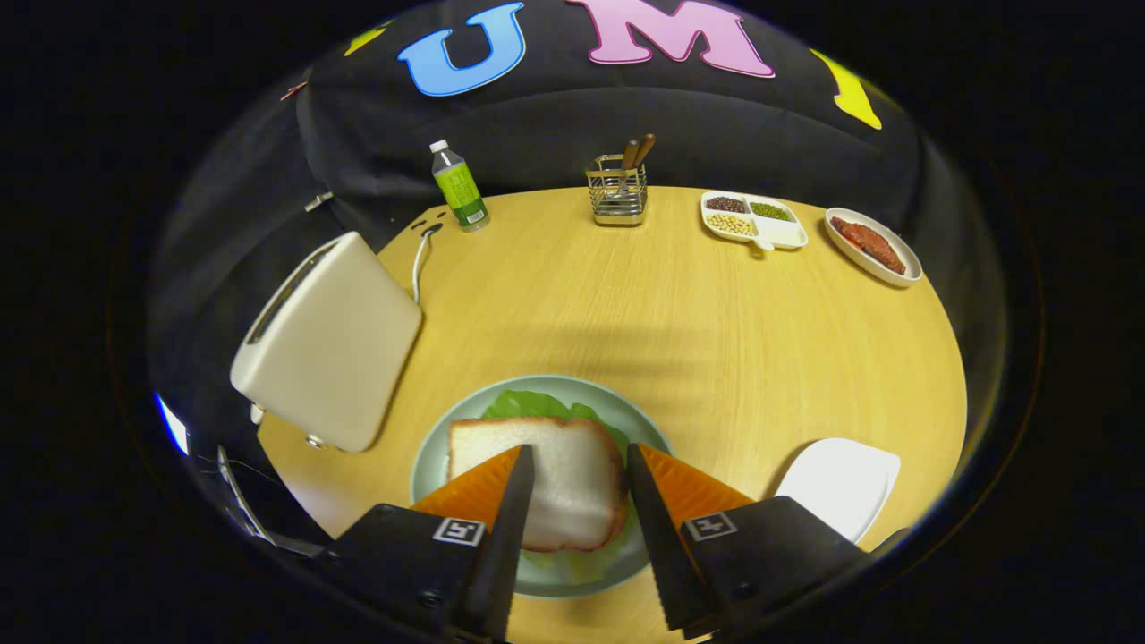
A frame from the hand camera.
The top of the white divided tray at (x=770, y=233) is 0.02 m above the table.
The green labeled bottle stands 0.19 m high.
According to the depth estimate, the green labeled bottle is 0.40 m from the camera.
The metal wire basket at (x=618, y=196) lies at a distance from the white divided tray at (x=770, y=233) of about 0.23 m.
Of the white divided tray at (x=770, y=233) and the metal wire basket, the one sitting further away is the metal wire basket.
